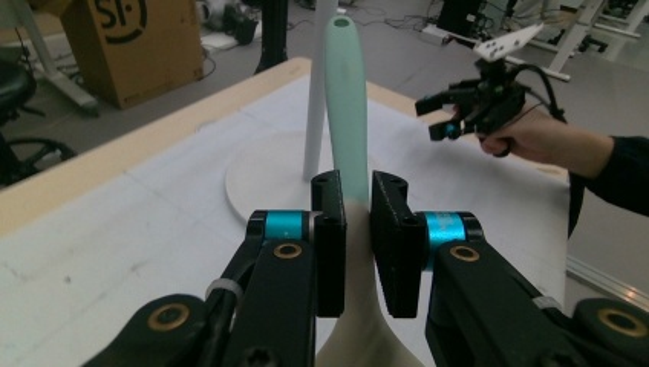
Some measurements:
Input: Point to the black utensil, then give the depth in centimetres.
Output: No black utensil in this image.
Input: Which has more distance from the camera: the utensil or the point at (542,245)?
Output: The point at (542,245).
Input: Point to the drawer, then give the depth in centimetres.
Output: No drawer in this image.
